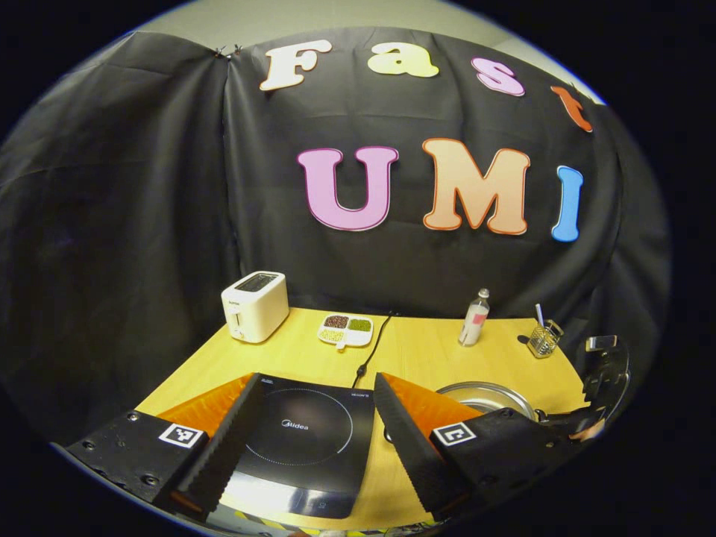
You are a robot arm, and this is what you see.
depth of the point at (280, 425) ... 30 centimeters
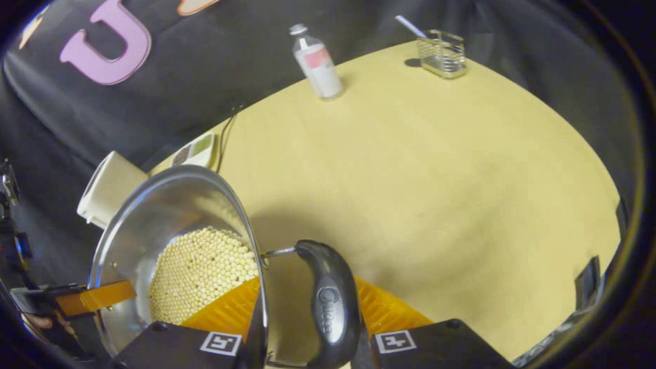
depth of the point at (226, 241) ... 20 centimeters
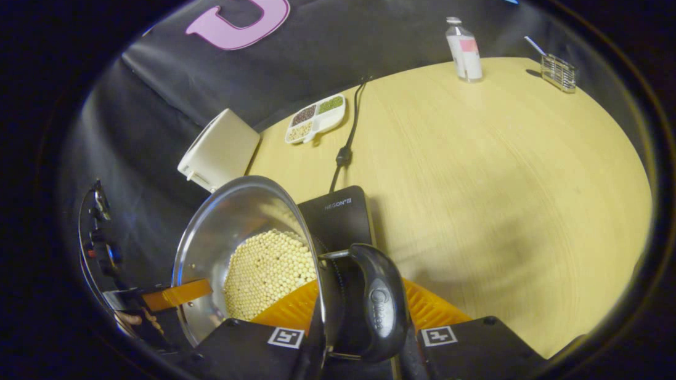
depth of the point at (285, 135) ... 47 centimeters
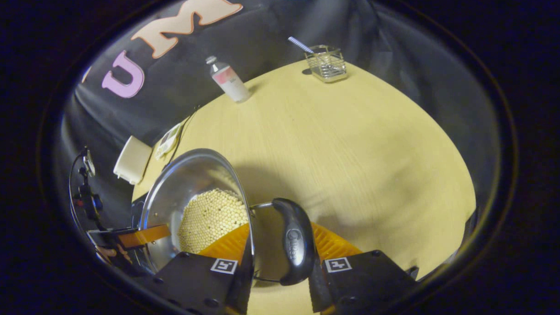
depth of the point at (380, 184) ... 16 centimeters
